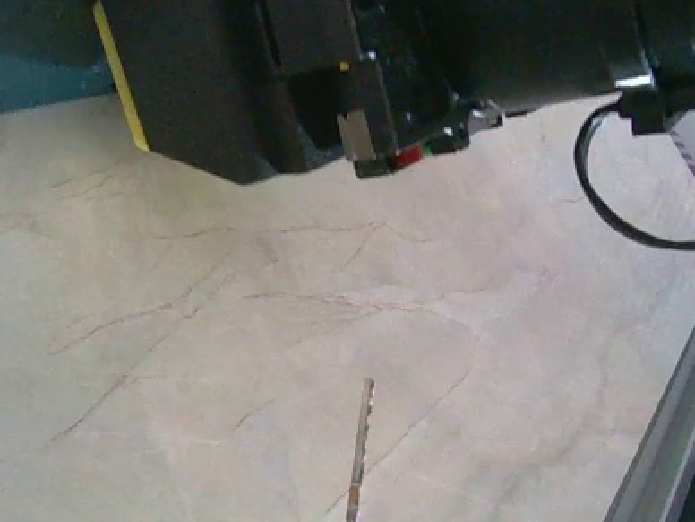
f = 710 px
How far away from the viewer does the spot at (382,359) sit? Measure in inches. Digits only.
10.0
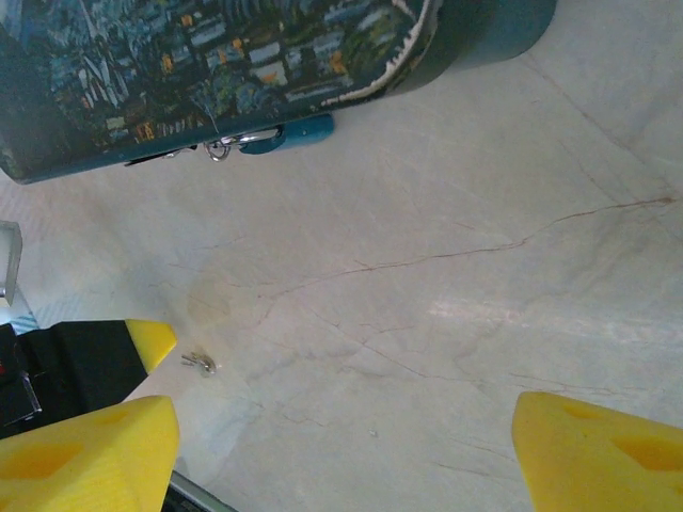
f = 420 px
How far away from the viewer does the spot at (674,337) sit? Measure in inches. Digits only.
4.5
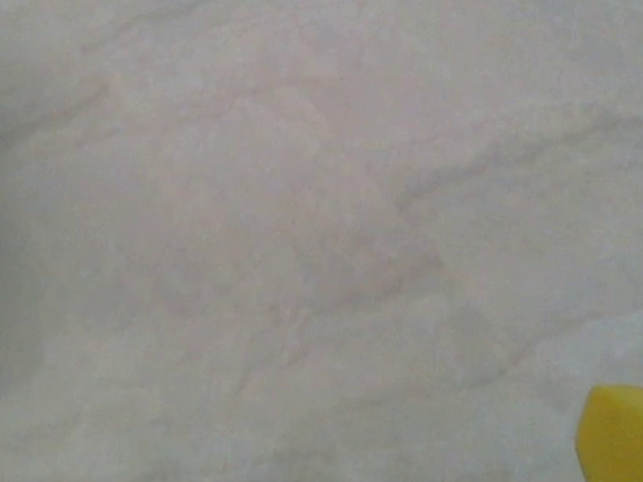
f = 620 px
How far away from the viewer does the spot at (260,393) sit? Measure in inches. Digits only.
7.4
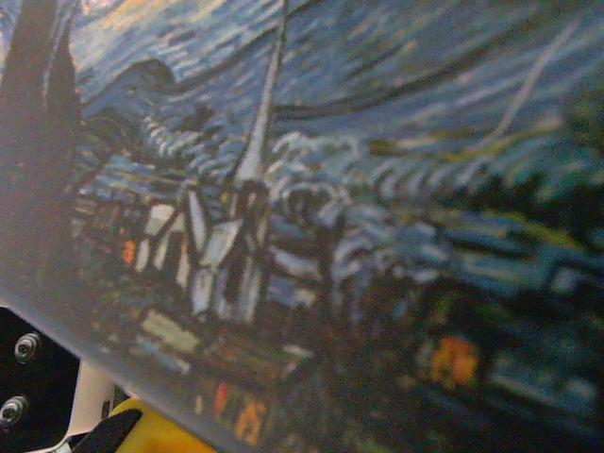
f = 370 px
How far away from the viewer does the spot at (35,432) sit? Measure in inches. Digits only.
4.2
